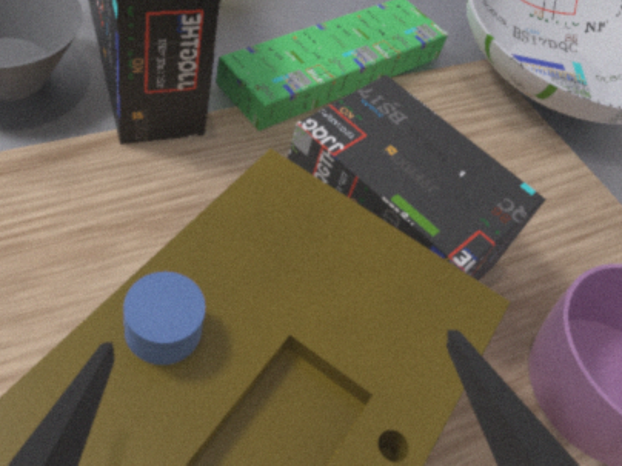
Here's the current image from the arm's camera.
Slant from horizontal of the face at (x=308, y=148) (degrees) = 90
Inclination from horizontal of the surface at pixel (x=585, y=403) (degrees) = 86
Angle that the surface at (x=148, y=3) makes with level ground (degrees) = 90
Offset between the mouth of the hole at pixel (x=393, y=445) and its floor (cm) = 1.4
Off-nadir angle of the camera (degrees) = 38
